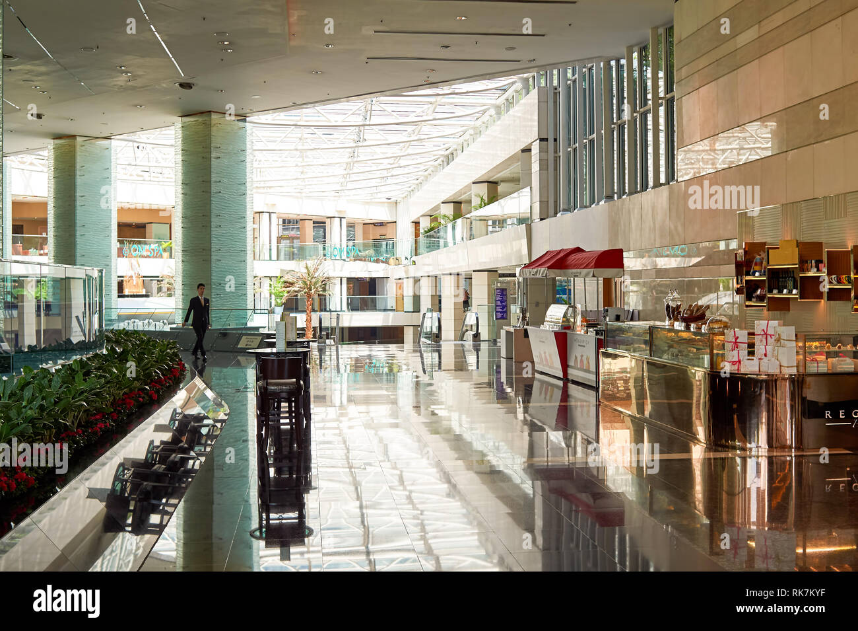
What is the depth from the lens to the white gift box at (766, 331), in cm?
789.5
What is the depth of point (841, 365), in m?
7.809
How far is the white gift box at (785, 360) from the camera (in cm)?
779.3
